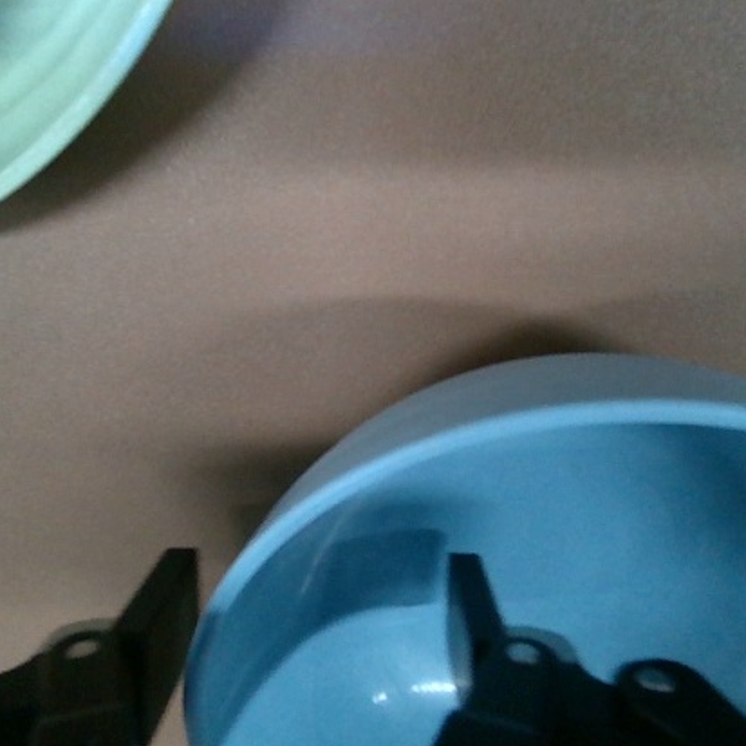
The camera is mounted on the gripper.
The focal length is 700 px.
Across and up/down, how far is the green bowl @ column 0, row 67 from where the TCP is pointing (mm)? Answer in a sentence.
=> You'd go 54 millimeters left and 115 millimeters up.
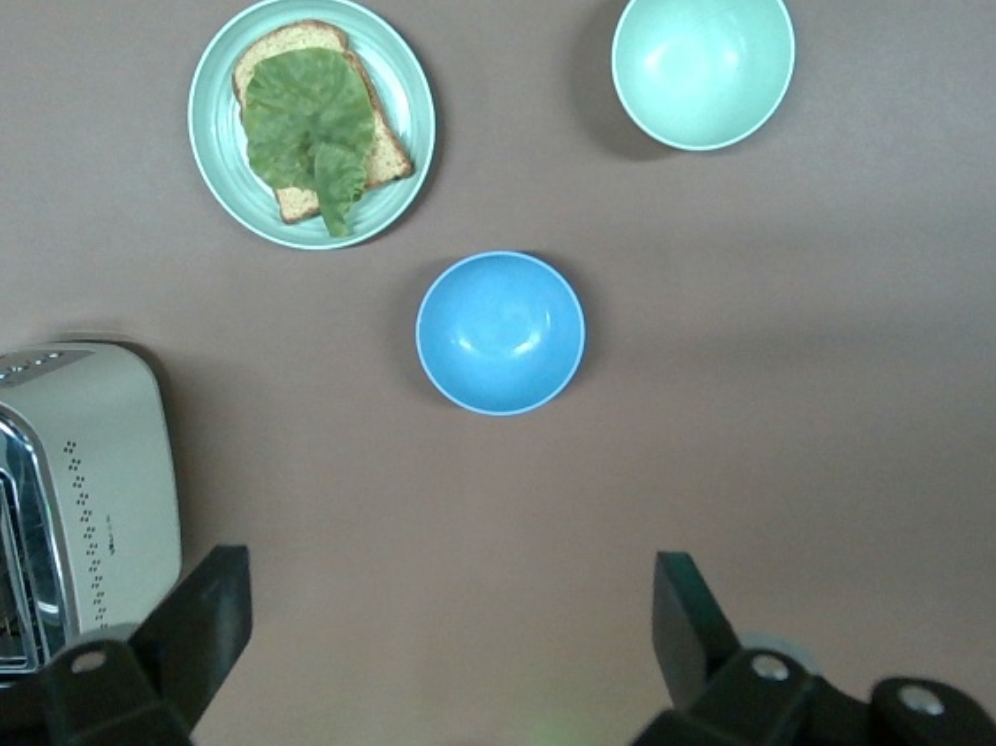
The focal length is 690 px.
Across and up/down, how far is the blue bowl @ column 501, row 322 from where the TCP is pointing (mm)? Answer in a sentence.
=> You'd go 13 millimeters right and 30 millimeters up.
